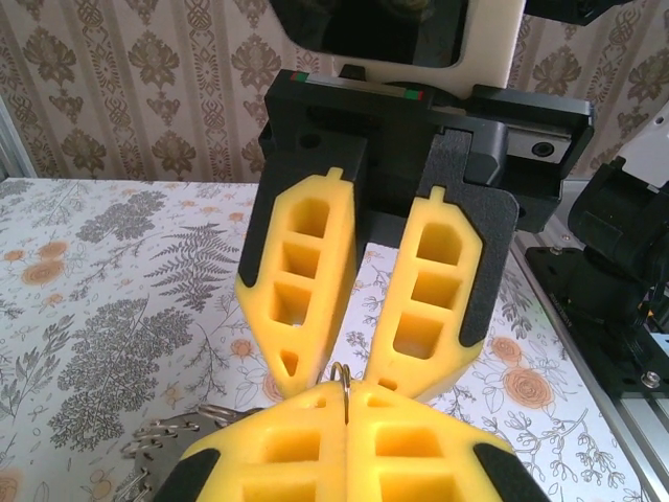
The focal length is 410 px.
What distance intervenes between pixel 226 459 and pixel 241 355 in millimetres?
312

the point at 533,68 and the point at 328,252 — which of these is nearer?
the point at 328,252

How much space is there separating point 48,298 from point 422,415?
1.490 ft

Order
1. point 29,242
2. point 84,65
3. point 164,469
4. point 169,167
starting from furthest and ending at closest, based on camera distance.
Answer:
1. point 169,167
2. point 84,65
3. point 29,242
4. point 164,469

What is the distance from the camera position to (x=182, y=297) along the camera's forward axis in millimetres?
414

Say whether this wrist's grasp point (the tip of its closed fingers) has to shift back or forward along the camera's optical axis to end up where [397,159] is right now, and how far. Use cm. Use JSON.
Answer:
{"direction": "forward", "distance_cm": 3.2}

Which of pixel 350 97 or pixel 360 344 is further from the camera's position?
pixel 360 344

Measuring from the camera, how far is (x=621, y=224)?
1.070ft

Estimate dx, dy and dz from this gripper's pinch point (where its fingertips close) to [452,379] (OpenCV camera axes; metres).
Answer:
(0.026, -0.003, 0.007)

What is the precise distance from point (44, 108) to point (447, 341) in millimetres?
721

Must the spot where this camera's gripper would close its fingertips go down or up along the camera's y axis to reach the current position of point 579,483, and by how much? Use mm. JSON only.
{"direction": "down", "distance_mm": 127}

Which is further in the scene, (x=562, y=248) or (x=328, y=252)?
(x=562, y=248)

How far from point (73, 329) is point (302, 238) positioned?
0.364 meters

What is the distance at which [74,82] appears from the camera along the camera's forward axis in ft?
1.889

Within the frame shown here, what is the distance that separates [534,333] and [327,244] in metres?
0.351

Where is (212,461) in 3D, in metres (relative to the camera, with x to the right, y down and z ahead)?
(-0.019, 0.032, 0.061)

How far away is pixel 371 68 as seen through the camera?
127 mm

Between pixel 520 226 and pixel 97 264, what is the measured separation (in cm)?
45.5

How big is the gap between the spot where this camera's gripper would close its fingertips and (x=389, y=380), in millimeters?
12

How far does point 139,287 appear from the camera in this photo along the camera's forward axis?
1.390ft

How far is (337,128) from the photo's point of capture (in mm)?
123

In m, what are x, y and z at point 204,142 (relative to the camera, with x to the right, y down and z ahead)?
(-0.208, -0.169, 0.631)

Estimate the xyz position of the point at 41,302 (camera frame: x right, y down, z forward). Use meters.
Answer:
(-0.295, 0.051, 0.401)

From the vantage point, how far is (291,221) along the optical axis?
4.42 inches

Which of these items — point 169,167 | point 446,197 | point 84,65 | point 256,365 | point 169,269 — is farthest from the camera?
point 169,167

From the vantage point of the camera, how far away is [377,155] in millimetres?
127

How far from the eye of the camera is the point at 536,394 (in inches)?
13.23
